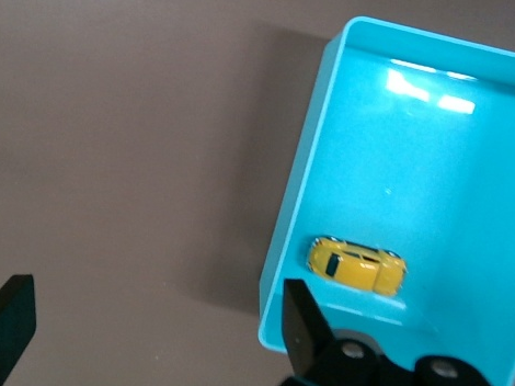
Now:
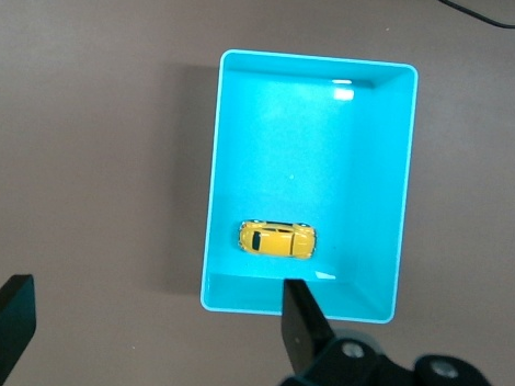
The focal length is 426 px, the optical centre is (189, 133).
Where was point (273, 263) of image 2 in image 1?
[348, 295]
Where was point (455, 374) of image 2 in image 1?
on the gripper
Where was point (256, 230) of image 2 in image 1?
[335, 252]
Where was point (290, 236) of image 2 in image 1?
[377, 267]
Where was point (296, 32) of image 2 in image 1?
[433, 7]
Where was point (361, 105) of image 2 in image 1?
[498, 116]
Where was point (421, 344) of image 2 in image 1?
out of view
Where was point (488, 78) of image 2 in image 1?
out of view
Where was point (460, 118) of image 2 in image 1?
out of view
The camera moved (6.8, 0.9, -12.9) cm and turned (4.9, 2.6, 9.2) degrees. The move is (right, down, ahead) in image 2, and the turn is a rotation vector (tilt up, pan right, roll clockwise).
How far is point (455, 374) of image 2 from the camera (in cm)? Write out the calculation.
Same point in image 1: it moves with the camera, so can't triangulate
Depth ≈ 9.3 cm
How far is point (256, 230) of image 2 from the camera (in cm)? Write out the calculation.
Same point in image 1: (335, 252)
Lens distortion: small
With the camera's turn undone = (335, 252) rotated by (-4.9, -2.6, -9.2) degrees = (337, 266)
Disparity in x = 337 - 256 = 81 px
Pixels from centre = 337 - 189 = 148 px
Depth = (focal length · move right - pixels from centre · move ahead) / disparity = (426 · 6.8 - 148 · (-12.9)) / 81 = (2896.8 - (-1909.2)) / 81 = 4806 / 81 = 59.3 cm
